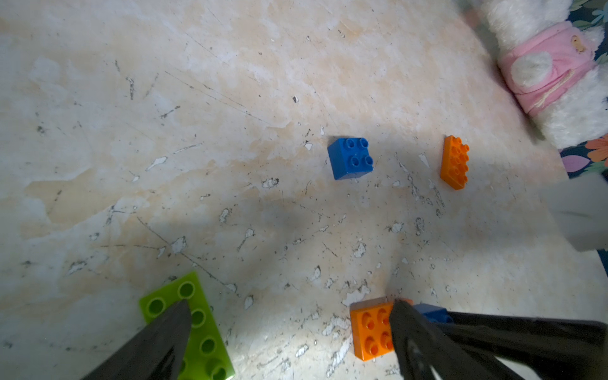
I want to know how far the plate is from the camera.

not visible

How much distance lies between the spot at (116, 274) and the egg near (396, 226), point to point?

not in frame

Does the spot at (124, 86) appear deeper in the image than the spot at (52, 259)?

yes

Is there a lime-green oblong brick in view?

yes

